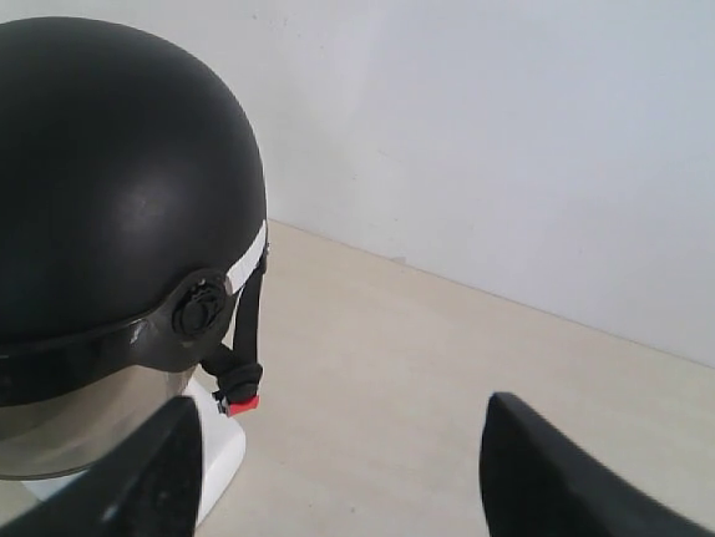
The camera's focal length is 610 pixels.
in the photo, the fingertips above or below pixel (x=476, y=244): below
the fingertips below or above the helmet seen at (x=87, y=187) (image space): below
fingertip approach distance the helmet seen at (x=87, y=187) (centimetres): 18.2
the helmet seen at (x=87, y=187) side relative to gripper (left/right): left
